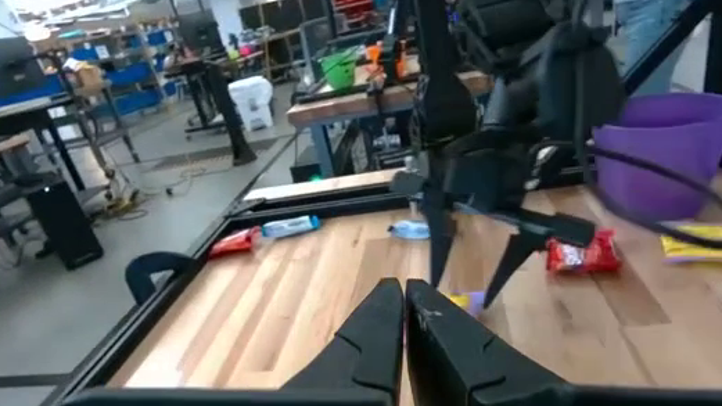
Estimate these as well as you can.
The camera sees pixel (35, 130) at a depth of 3786 mm.
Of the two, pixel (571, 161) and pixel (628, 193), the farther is pixel (571, 161).
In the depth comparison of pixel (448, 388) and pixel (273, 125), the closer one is pixel (448, 388).
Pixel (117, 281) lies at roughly 2730 mm from the camera.
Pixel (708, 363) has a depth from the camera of 325 mm.
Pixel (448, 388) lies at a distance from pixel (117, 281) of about 3094 mm.
